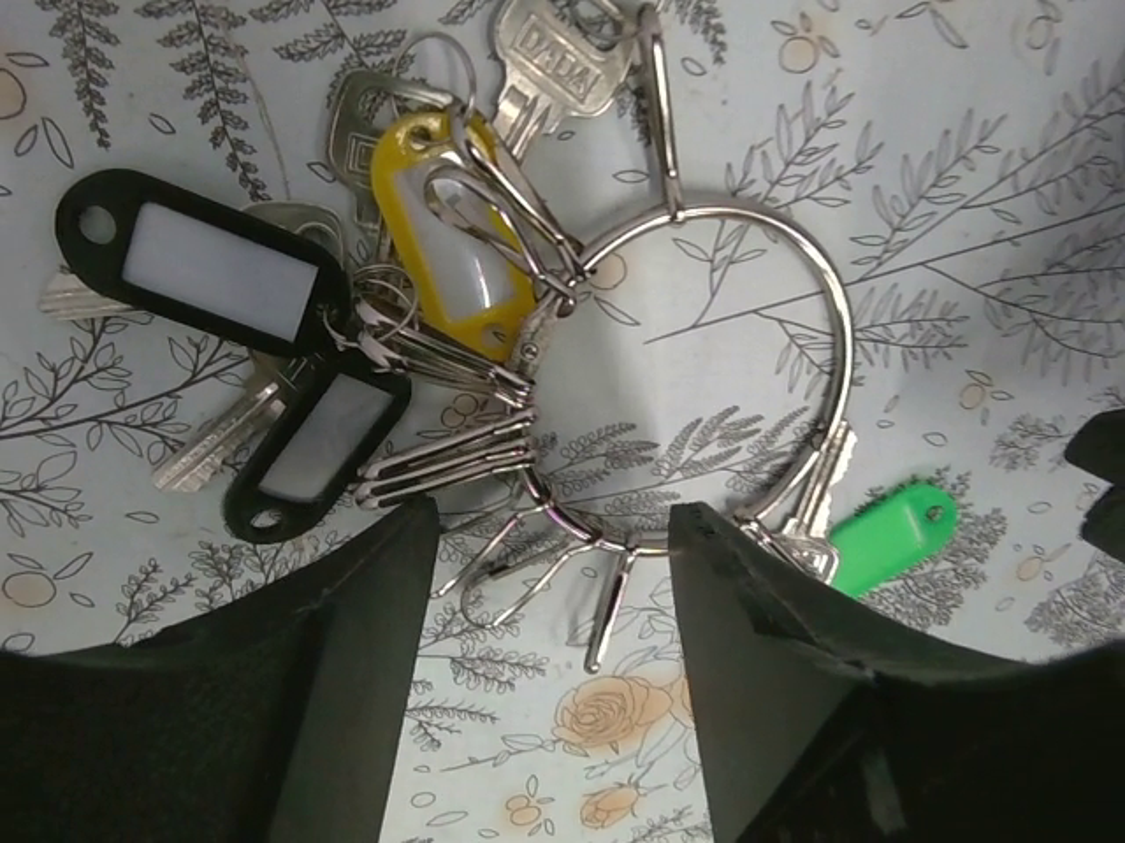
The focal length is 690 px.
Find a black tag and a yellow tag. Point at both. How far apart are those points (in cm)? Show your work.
Black tag: at (208, 267), depth ≈ 12.2 cm
Yellow tag: at (475, 297), depth ≈ 13.5 cm
Difference across the image ≈ 4.6 cm
Depth difference = 13.5 - 12.2 = 1.3 cm
Distance = √(difference across the image² + depth difference²) = √(4.6² + 1.3²) = 4.8 cm
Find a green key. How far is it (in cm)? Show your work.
Location: (881, 543)
Opposite edges: (838, 567), (953, 501)
Size in the image = √((953 - 838)² + (567 - 501)²) = 133 px
Real size ≈ 3.6 cm
Depth = focal length · real size / size in the image = 690 · 3.6 / 133 = 18.7 cm
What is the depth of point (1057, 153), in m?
0.15
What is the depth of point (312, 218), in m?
0.12
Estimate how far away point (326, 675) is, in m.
0.08
